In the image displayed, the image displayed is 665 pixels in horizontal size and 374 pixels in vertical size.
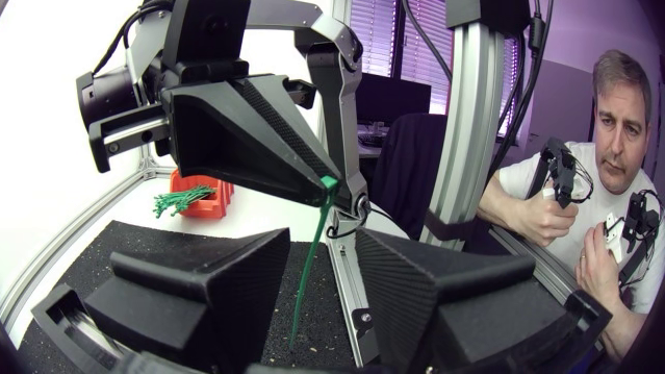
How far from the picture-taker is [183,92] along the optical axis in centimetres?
8.6

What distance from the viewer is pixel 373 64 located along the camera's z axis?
7.598 feet

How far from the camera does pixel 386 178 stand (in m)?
1.073

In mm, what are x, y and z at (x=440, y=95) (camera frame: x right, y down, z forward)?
(1322, -1078, 2486)

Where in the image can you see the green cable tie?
(305, 272)

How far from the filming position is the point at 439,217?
0.175m

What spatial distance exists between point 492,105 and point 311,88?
13.9cm

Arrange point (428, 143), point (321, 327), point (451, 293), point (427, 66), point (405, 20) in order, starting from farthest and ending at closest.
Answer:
1. point (427, 66)
2. point (405, 20)
3. point (428, 143)
4. point (321, 327)
5. point (451, 293)

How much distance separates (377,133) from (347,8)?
1.256 m

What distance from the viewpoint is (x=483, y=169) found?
147mm

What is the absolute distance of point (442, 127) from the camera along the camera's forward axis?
1.006 metres

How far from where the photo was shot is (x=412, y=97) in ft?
5.763

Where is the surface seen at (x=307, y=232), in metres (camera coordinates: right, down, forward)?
(-0.061, 0.113, 0.573)

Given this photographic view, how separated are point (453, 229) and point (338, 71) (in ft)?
0.892

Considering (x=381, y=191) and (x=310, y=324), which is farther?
(x=381, y=191)

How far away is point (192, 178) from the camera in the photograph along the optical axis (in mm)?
629

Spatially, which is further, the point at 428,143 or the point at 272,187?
the point at 428,143

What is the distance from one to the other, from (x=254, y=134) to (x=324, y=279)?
1.256 ft
